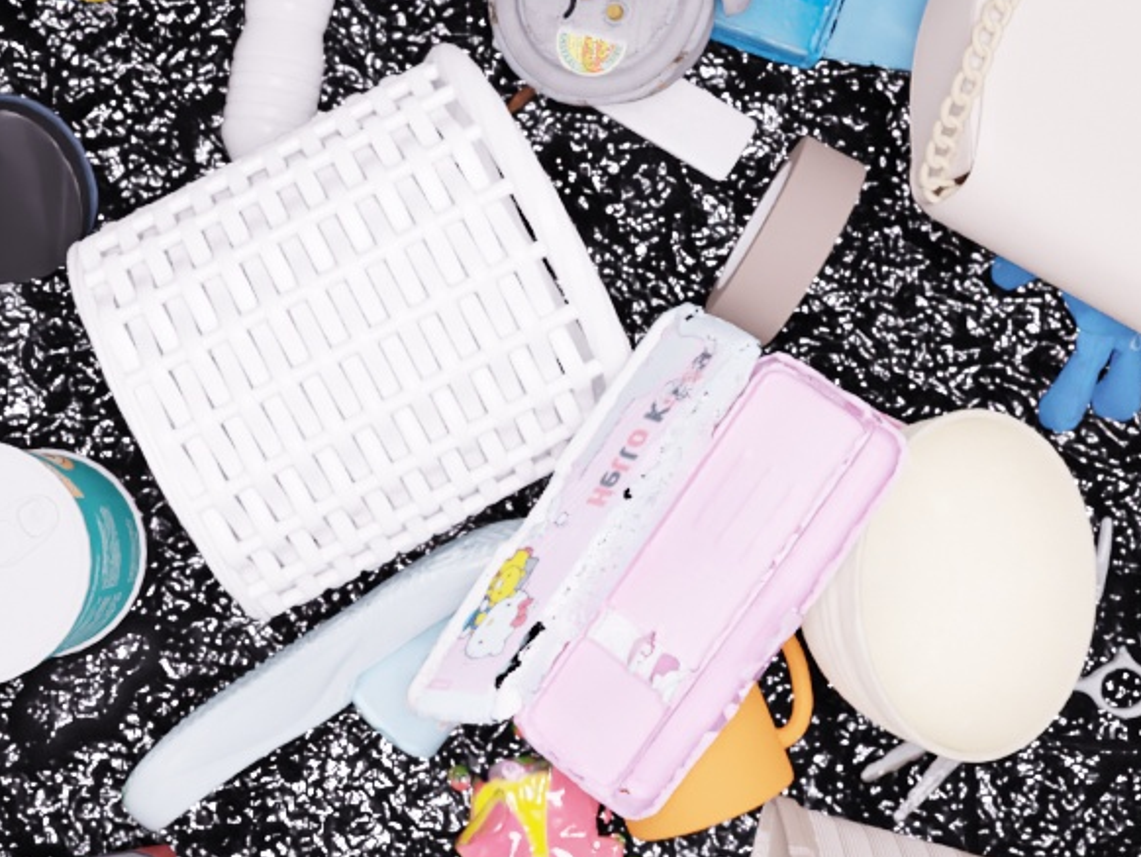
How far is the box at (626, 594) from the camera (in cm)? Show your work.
Opposite edges: (808, 366), (545, 760)
Real span ≈ 19.0 cm
Apparent span = √((808 − 545)² + (760 − 366)²) = 474 px
Focal length ≈ 1800 px
Distance from the camera = focal length × real span / apparent span = 1800 × 19.0 / 474 = 72.2 cm
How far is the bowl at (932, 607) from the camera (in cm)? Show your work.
Opposite edges: (1048, 440), (890, 733)
Real span ≈ 14.8 cm
Apparent span = √((1048 − 890)² + (733 − 440)²) = 333 px
Distance from the camera = focal length × real span / apparent span = 1800 × 14.8 / 333 = 80.0 cm
